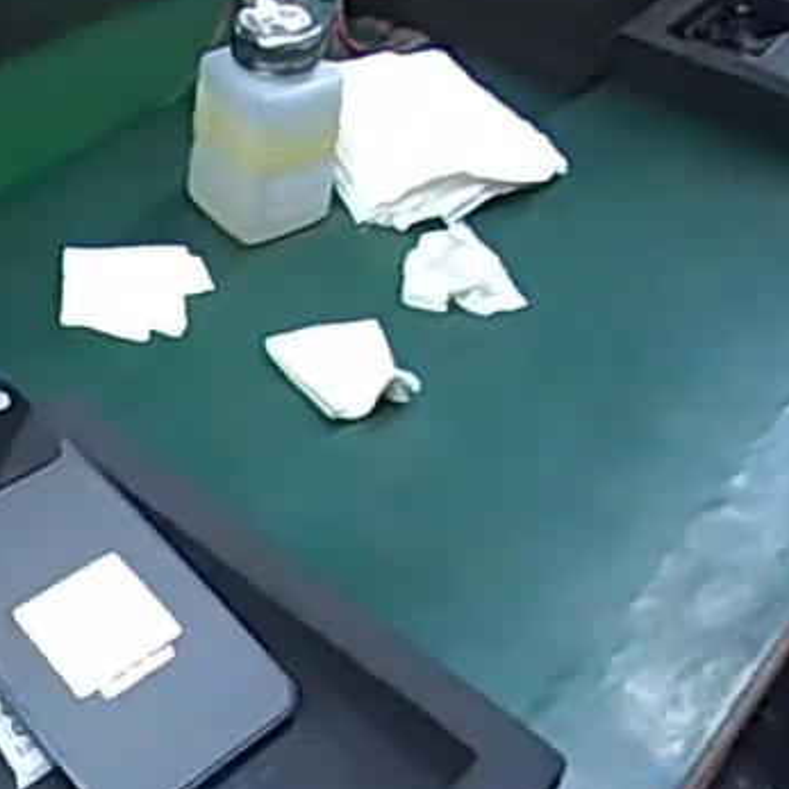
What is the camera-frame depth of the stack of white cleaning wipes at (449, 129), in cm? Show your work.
Edge pixels: (335, 160), (566, 160)
Actual size across the line of sight ≈ 11.8 cm
Size in the image = 566 - 335 = 231 px
Focal length ≈ 1440 px
Distance from the camera = focal length × actual size / size in the image = 1440 × 11.8 / 231 = 73.6 cm
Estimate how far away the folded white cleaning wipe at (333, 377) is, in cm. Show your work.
Edge pixels: (279, 372), (414, 373)
Actual size across the line of sight ≈ 5.7 cm
Size in the image = √((414 - 279)² + (373 - 372)²) = 135 px
Distance from the camera = focal length × actual size / size in the image = 1440 × 5.7 / 135 = 60.8 cm
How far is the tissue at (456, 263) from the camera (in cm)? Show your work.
Edge pixels: (400, 300), (528, 300)
Actual size across the line of sight ≈ 5.8 cm
Size in the image = 528 - 400 = 128 px
Distance from the camera = focal length × actual size / size in the image = 1440 × 5.8 / 128 = 65.2 cm
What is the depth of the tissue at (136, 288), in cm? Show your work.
Edge pixels: (60, 289), (213, 289)
Actual size across the line of sight ≈ 6.8 cm
Size in the image = 213 - 60 = 153 px
Distance from the camera = focal length × actual size / size in the image = 1440 × 6.8 / 153 = 64.0 cm
